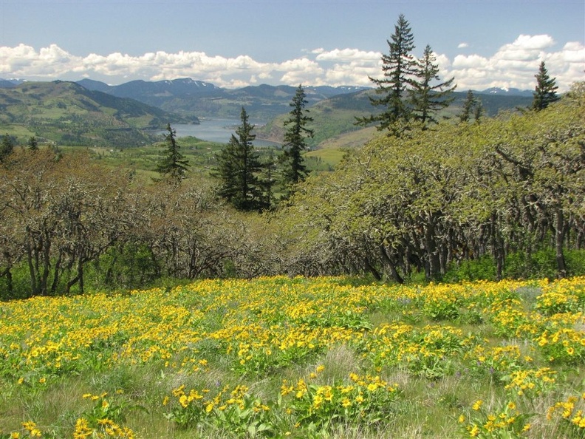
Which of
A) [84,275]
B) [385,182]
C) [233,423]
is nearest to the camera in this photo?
[233,423]

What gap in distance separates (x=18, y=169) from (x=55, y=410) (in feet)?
87.2

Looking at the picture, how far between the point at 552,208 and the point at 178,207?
81.5ft

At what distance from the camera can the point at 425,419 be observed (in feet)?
14.7

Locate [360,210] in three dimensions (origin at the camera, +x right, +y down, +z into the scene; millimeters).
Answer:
(3490, -472, 20719)

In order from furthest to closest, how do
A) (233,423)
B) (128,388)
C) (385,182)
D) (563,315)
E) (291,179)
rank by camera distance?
1. (291,179)
2. (385,182)
3. (563,315)
4. (128,388)
5. (233,423)

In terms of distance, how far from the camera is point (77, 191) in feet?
80.8

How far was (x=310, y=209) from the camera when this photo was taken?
25.4 m

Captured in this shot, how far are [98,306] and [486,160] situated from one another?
18.6 metres

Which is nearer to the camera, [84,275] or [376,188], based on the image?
[376,188]

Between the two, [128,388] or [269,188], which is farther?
[269,188]

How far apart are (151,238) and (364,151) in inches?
618

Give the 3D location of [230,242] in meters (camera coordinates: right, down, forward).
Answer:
(-4.93, 1.84, 32.03)

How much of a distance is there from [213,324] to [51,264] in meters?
28.2

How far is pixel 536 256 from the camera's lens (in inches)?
753

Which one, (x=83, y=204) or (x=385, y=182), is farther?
(x=83, y=204)

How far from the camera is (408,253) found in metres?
25.1

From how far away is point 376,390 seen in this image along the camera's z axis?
478 centimetres

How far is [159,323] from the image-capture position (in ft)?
36.2

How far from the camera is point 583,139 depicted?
16656 millimetres

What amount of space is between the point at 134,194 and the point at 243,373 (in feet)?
94.2

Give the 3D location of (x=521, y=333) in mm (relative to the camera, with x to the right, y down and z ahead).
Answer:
(4068, 2024, 7195)

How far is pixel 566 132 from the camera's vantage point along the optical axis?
17.7m
